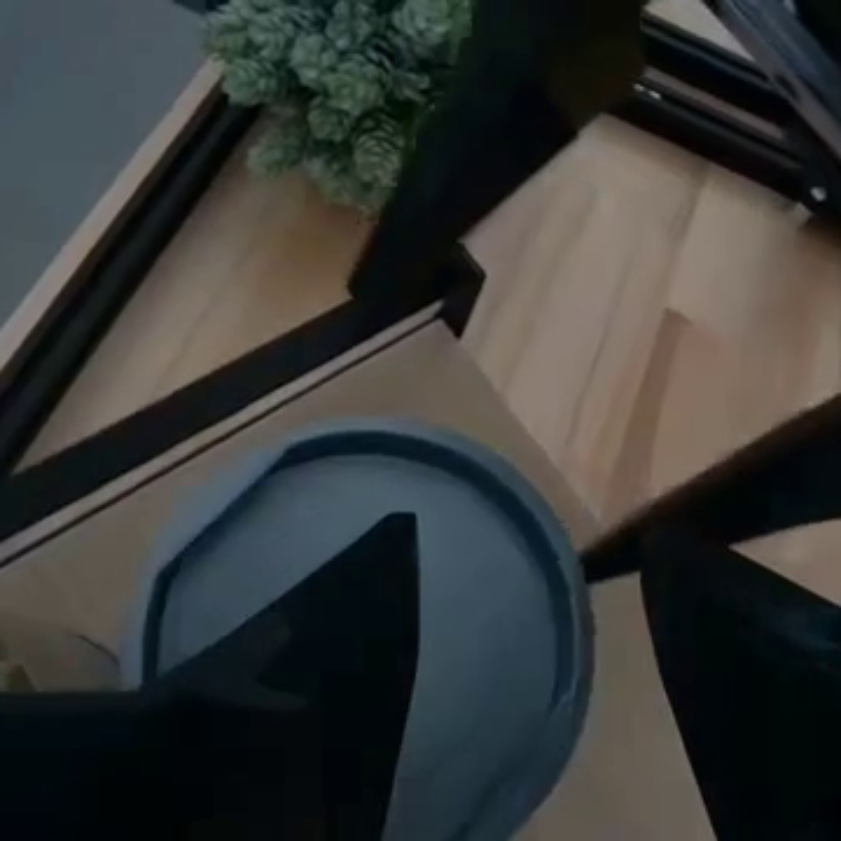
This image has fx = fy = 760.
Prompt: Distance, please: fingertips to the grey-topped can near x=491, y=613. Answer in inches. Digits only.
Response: 0.5

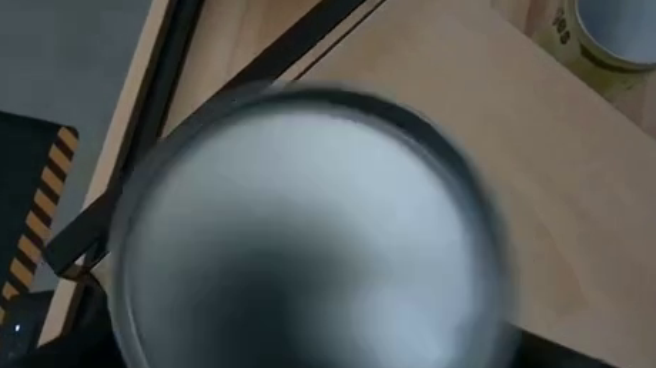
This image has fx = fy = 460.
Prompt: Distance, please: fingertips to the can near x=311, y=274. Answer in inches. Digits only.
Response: 1.6

